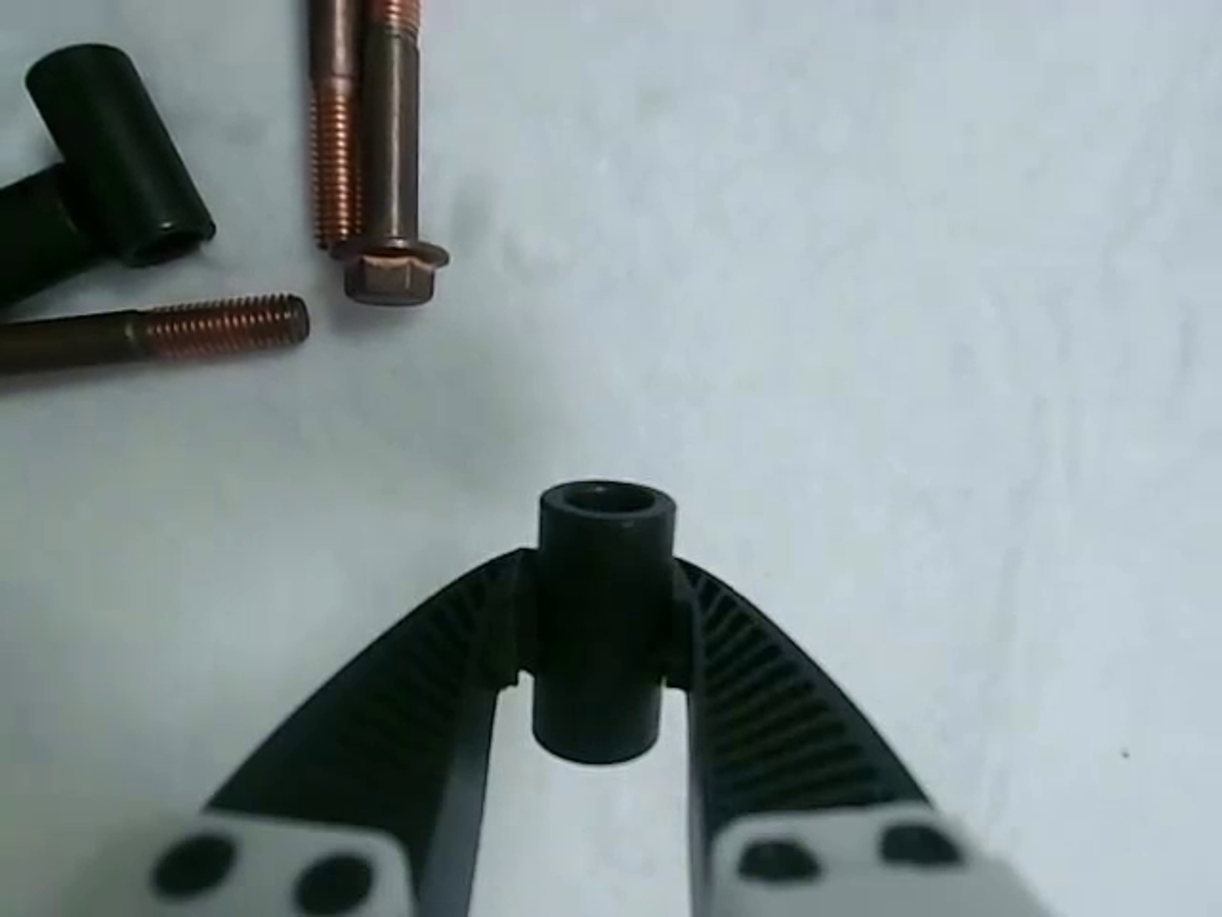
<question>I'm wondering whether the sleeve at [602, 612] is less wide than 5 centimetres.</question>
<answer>yes</answer>
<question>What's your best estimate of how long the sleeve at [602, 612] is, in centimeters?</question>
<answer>4.2</answer>
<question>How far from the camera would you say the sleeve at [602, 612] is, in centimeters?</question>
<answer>12.3</answer>
